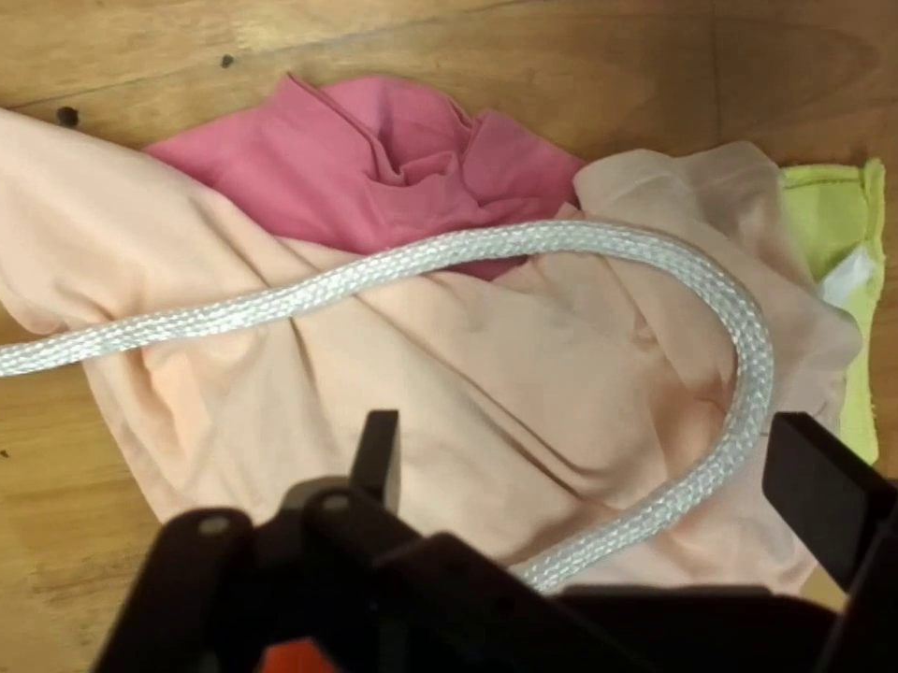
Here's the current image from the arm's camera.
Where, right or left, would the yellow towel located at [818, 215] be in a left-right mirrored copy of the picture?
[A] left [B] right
[A]
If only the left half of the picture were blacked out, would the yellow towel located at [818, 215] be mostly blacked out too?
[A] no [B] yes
[A]
